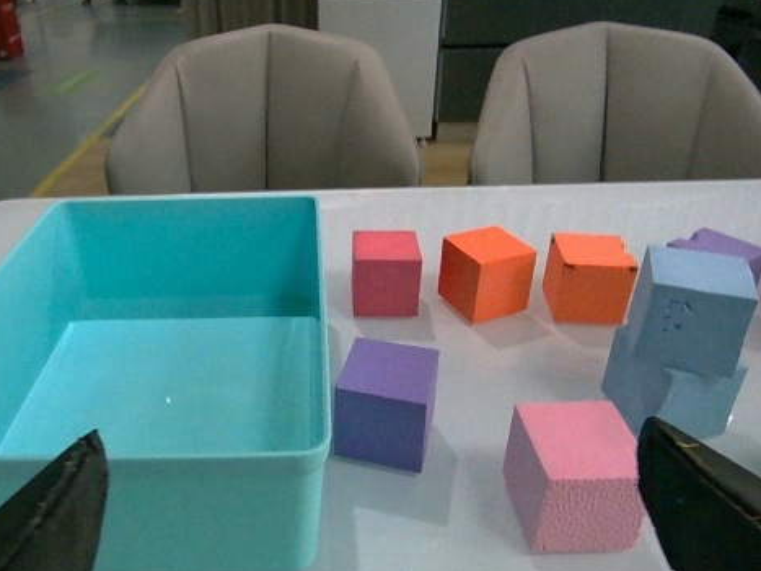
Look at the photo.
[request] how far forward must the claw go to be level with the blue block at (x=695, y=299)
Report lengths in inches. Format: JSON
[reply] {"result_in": 10.2}
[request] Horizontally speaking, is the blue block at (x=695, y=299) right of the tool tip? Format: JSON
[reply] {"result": true}
